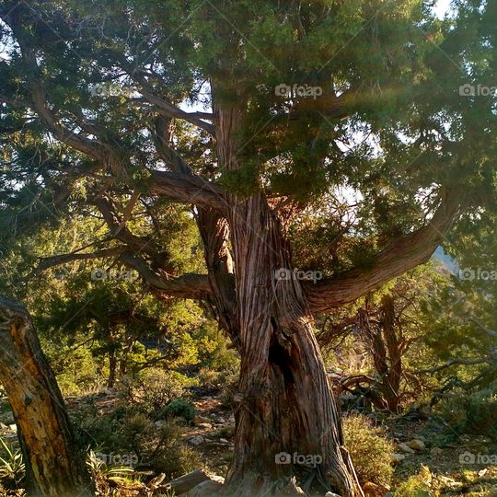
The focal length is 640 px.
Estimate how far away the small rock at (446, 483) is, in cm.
813.3
